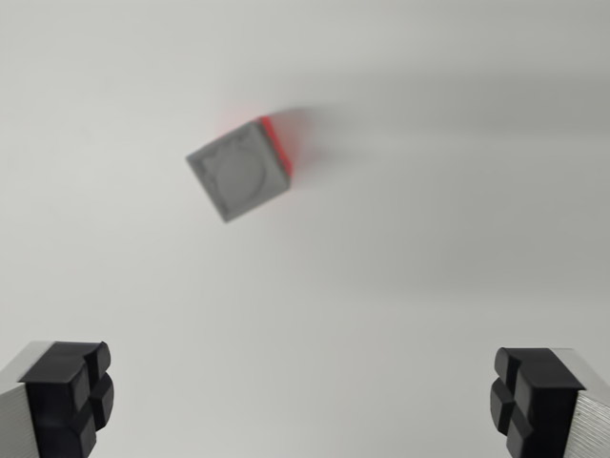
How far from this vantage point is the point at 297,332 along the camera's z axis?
0.48 metres

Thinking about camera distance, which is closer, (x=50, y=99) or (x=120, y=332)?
(x=50, y=99)

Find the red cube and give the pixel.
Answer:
(275,144)

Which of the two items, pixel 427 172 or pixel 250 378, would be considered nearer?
pixel 427 172

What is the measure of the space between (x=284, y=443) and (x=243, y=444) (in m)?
0.04

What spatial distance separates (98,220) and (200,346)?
0.517 feet

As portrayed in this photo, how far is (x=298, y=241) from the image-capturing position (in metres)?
0.46

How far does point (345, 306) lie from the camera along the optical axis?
1.570 ft

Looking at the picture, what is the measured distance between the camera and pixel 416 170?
44.8 centimetres

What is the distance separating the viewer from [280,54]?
425 mm

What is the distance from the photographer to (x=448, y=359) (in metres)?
0.49

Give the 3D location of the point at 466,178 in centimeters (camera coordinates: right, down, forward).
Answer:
(14.3, -4.8, 45.0)

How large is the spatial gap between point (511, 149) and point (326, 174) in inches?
6.71

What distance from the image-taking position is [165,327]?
484mm

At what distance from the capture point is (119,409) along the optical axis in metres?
0.50

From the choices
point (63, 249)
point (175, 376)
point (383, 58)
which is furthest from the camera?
point (175, 376)

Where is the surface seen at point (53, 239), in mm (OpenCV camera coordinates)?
(-246, 8, 462)

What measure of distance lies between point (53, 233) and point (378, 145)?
317mm
